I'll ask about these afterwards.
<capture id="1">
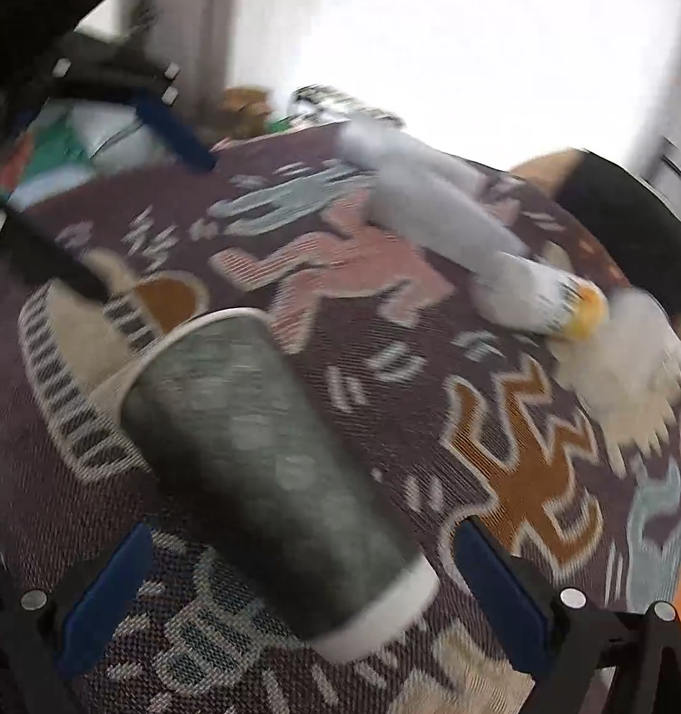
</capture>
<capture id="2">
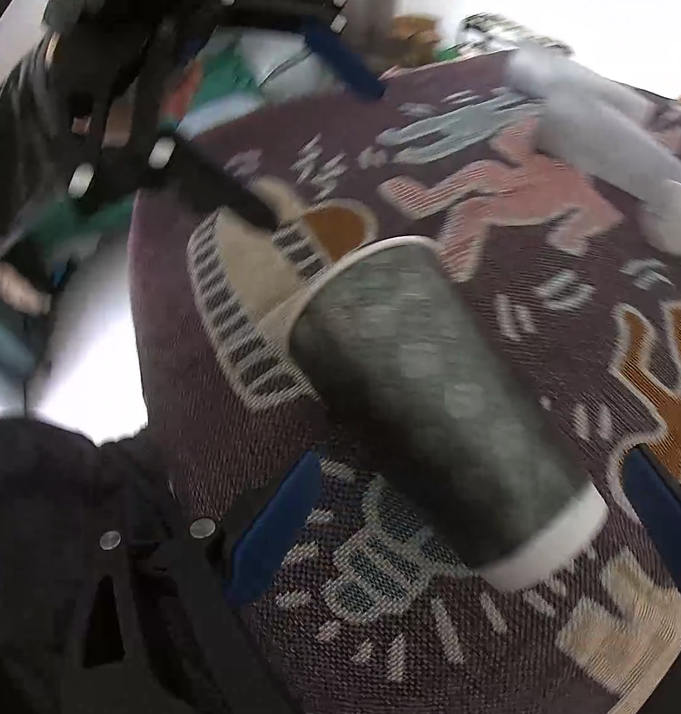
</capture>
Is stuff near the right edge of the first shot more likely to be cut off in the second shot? yes
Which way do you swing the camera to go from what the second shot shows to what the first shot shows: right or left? right
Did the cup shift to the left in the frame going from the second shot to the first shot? yes
